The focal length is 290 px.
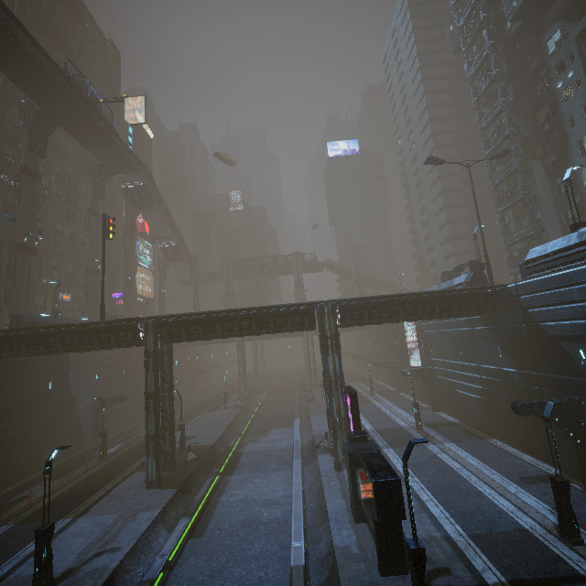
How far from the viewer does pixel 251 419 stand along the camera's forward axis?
40.6 m

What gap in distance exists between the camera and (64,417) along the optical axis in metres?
29.3

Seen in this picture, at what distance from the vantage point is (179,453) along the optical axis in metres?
27.3

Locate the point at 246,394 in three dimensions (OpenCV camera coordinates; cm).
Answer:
(-832, 1820, 5272)

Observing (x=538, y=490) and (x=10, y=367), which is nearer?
(x=538, y=490)

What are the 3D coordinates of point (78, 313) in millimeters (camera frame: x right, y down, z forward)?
(-34969, 3355, 47719)

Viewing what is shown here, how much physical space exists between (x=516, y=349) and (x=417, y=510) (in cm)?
1324

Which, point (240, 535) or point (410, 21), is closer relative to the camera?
point (240, 535)

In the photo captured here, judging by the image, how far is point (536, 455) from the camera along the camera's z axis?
20.1 metres

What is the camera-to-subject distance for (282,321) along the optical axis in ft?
72.4

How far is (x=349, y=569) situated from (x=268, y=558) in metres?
4.72

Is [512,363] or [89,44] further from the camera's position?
[89,44]

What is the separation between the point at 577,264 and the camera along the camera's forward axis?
53.2 feet

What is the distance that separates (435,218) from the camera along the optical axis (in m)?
58.1

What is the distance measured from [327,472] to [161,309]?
52764mm

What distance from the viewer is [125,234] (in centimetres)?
5197

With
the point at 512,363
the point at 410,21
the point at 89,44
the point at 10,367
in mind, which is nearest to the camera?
the point at 512,363

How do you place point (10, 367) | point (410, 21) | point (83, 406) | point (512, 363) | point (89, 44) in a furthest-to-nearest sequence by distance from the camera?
point (410, 21), point (89, 44), point (83, 406), point (10, 367), point (512, 363)

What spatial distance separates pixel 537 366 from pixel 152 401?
2677cm

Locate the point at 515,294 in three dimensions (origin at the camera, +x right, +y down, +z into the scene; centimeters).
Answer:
(1546, 10, 2041)

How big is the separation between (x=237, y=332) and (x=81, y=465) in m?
20.1

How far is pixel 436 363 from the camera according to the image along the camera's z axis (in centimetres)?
3300

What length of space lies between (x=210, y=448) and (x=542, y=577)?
24711 millimetres
